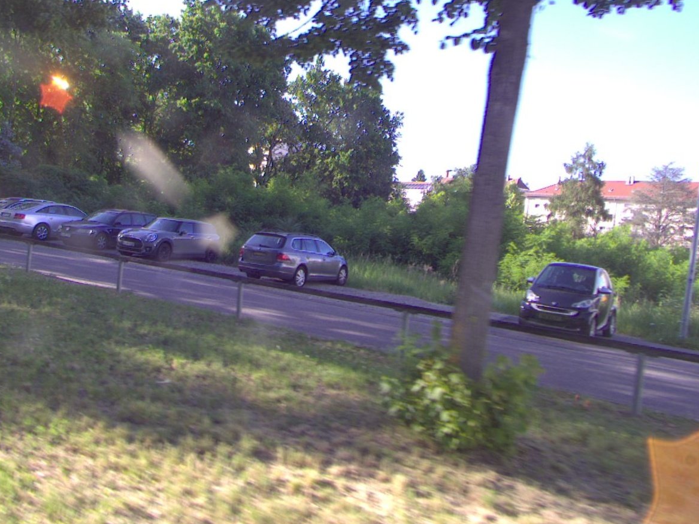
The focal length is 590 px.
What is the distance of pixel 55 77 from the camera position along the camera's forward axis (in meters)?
45.4

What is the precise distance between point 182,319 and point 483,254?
4.81m

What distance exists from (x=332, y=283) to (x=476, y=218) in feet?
49.2

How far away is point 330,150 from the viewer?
73325mm

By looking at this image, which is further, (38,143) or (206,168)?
(206,168)

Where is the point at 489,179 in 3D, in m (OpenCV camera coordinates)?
(1.01, -0.58, 4.42)

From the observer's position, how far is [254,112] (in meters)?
52.9

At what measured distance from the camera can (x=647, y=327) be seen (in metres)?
15.8

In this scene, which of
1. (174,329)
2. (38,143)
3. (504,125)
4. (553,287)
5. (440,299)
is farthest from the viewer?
(38,143)

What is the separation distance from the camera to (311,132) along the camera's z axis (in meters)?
75.1

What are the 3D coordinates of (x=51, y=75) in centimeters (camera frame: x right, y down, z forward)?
(-2425, -1464, 4536)

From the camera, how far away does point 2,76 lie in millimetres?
39615

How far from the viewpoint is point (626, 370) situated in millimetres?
10221

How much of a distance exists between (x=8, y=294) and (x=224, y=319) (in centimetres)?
310

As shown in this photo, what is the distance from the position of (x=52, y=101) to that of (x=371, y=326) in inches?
1633

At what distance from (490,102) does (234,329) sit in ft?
15.4

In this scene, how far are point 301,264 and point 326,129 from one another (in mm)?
62043

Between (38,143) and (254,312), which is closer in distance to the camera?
(254,312)

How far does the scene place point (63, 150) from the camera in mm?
48045

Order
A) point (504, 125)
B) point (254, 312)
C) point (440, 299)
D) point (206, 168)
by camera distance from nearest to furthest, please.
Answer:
point (504, 125) → point (254, 312) → point (440, 299) → point (206, 168)

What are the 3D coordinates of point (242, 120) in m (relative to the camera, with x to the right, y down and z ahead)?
(-9.55, -12.17, 51.73)

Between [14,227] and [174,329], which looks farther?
[14,227]

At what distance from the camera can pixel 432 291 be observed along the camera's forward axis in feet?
60.1
